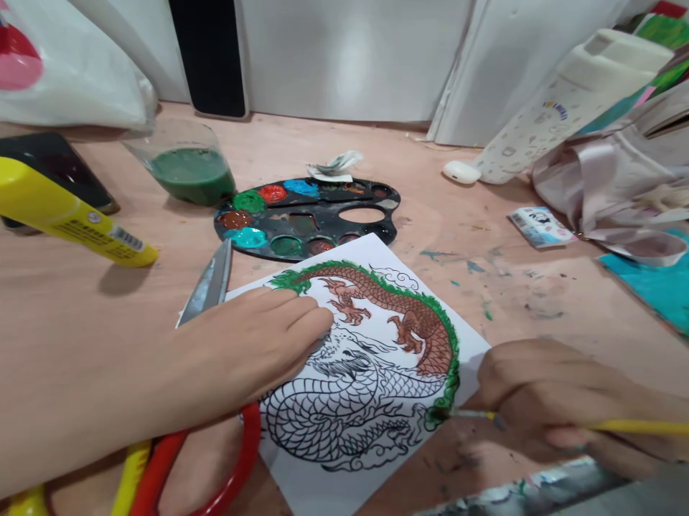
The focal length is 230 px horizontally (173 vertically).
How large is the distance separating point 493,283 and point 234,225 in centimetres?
28.8

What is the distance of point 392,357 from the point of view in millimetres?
190

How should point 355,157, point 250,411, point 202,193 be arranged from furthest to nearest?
point 355,157
point 202,193
point 250,411

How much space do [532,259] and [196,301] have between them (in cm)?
36.9

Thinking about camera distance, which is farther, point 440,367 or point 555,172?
point 555,172

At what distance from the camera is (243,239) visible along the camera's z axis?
220 millimetres

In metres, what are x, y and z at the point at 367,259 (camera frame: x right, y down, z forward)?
(0.023, 0.001, 0.232)

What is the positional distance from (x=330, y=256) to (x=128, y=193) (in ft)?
0.746

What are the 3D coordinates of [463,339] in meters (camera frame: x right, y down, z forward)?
(0.108, 0.099, 0.208)

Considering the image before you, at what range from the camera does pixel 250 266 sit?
21.3 cm

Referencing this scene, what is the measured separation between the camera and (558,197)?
327mm

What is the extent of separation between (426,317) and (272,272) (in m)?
0.155

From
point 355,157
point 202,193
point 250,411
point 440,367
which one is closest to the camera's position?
point 250,411

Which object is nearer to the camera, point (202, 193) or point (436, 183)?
point (202, 193)

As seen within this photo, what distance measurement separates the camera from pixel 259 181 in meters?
0.276

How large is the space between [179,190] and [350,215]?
174 mm

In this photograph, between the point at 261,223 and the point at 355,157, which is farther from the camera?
the point at 355,157

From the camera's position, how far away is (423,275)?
241 millimetres

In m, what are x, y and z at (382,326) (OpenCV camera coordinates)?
(0.033, 0.081, 0.202)

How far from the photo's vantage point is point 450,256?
262mm

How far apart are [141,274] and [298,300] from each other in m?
0.142

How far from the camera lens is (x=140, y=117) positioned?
26.4 centimetres

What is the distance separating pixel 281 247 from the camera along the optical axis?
0.739 feet
